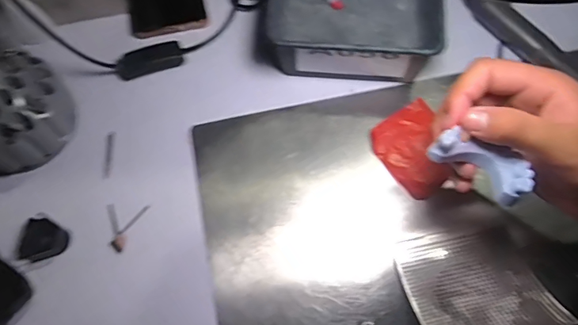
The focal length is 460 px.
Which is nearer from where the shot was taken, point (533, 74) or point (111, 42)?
point (533, 74)

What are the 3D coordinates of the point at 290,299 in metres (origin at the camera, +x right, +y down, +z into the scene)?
(0.001, 0.109, 0.366)

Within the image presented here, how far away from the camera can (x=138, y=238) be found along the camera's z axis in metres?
0.389

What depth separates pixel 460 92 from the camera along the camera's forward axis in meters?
0.298

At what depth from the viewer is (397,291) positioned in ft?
1.192

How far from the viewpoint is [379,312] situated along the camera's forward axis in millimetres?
358

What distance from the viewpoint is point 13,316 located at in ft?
1.165

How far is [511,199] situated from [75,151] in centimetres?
36.3

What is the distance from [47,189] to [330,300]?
263 mm

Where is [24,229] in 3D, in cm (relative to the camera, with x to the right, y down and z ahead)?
(-22.2, 5.6, 38.2)

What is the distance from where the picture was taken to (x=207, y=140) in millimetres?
426

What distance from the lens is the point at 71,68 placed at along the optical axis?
1.459 ft

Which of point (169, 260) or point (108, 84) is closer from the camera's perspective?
point (169, 260)

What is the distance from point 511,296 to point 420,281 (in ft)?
0.215

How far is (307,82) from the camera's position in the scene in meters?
0.441

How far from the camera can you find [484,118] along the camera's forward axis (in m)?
0.282

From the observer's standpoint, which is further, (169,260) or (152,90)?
(152,90)

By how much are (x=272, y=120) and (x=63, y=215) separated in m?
0.202

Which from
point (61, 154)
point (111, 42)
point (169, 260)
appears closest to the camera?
point (169, 260)

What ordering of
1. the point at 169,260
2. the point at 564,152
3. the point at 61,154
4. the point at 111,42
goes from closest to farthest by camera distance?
1. the point at 564,152
2. the point at 169,260
3. the point at 61,154
4. the point at 111,42

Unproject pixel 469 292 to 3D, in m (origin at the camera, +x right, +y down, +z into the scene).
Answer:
(0.137, 0.099, 0.348)

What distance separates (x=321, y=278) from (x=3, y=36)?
1.241 feet

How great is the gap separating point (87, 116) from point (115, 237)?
0.124 m
